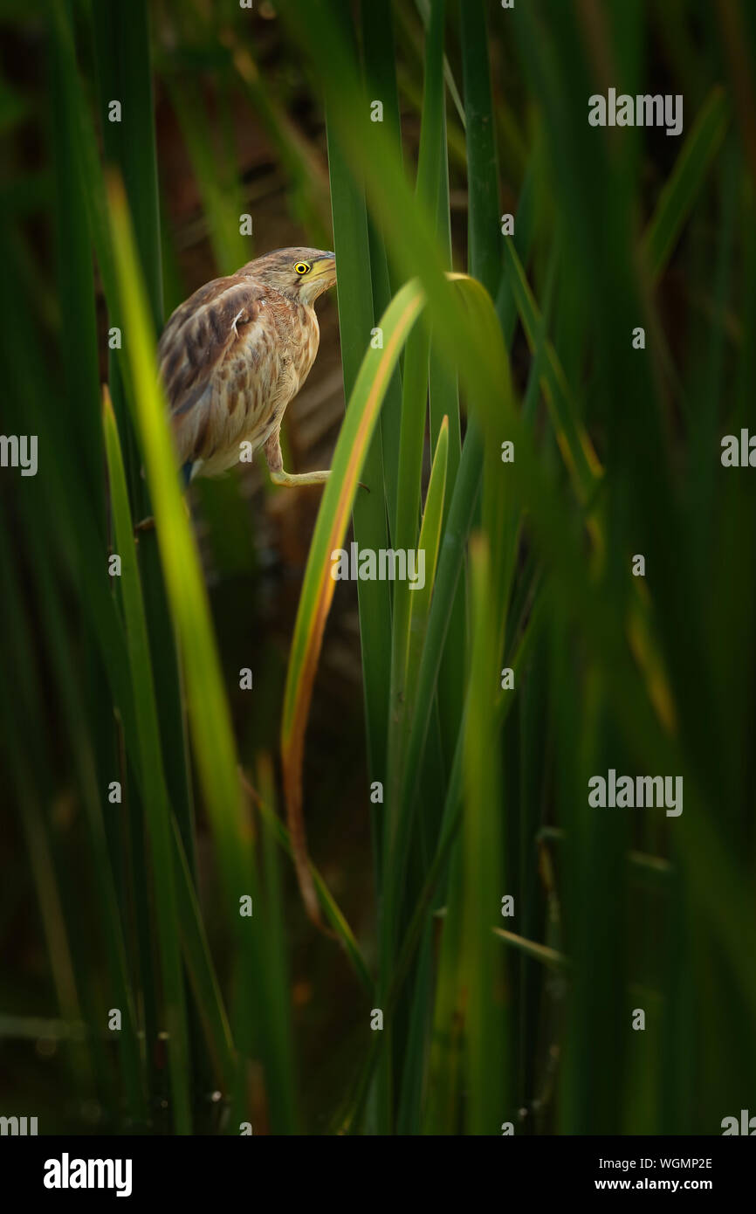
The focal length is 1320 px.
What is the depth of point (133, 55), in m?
0.967
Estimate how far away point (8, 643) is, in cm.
102.7
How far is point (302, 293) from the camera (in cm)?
104.5
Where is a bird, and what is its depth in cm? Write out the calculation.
Location: (243, 361)
Edges: (187, 485), (286, 249)
Size in the image = sqrt((286 - 187)^2 + (485 - 249)^2) = 256 px
Actual size ≈ 20.0 cm
Distance = focal length * actual size / size in the image = 1320 * 20.0 / 256 = 103.1 cm
